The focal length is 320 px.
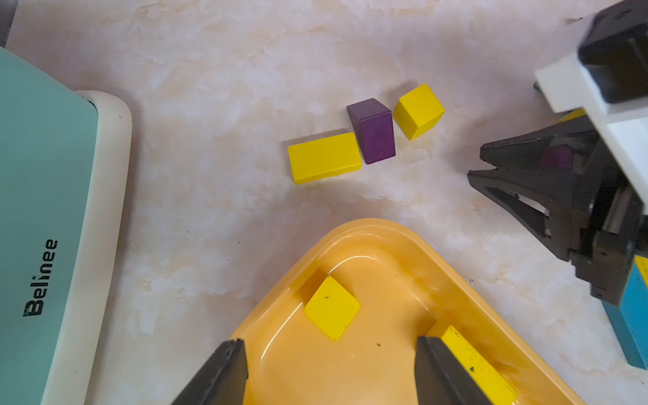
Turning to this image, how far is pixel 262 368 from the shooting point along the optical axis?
0.248 meters

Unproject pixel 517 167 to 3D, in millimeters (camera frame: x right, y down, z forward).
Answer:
(150, -26, 249)

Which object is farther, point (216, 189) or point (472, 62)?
point (472, 62)

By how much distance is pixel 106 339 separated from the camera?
257 millimetres

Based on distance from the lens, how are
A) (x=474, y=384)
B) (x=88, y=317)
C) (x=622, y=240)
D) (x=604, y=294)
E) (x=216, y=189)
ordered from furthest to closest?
1. (x=216, y=189)
2. (x=88, y=317)
3. (x=604, y=294)
4. (x=622, y=240)
5. (x=474, y=384)

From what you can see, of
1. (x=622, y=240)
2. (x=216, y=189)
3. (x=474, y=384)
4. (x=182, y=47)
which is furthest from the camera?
(x=182, y=47)

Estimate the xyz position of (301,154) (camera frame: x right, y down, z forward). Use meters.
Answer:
(-0.019, -0.040, 0.274)

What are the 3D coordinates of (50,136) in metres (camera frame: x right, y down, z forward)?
(-0.178, -0.041, 0.211)

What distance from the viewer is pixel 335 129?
296mm

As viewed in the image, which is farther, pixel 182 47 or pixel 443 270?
pixel 182 47

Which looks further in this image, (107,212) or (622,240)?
(107,212)

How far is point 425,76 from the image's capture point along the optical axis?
1.014 feet

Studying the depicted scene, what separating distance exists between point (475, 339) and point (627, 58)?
186 millimetres

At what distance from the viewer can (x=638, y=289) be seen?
0.256 m

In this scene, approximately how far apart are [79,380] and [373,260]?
219 mm

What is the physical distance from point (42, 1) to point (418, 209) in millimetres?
422

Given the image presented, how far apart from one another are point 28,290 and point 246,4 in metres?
0.288

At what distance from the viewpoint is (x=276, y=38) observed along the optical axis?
1.034 ft

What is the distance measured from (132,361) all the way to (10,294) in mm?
96

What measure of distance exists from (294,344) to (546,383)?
0.163m

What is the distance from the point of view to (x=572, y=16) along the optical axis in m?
0.327

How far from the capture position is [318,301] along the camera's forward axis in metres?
0.232

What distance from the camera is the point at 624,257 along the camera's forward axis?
0.156m
